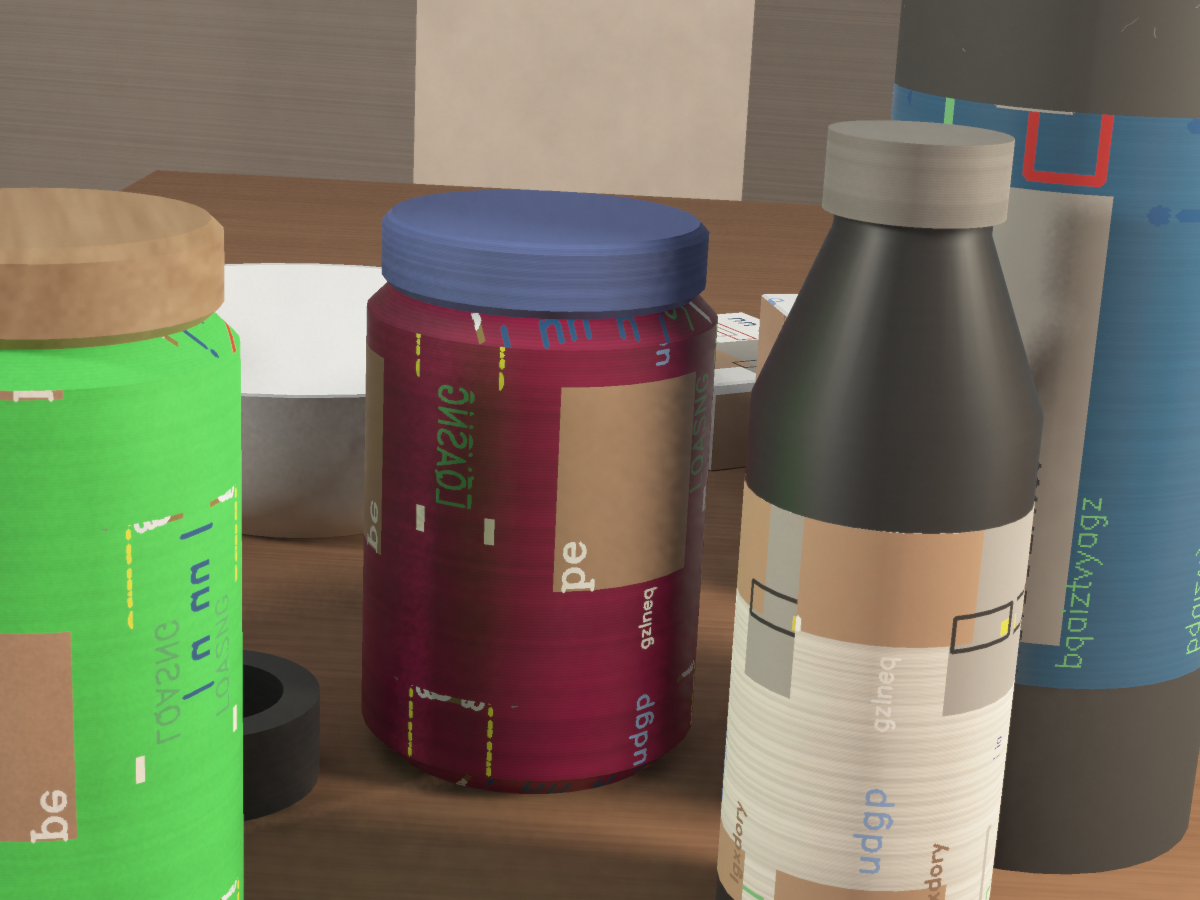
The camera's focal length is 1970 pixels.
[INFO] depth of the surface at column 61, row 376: 11.3 in
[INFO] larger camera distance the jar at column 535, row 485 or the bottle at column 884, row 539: the jar
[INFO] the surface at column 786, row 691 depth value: 12.9 in
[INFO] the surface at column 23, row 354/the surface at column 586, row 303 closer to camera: the surface at column 23, row 354
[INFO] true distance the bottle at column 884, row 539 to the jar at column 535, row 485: 3.8 in
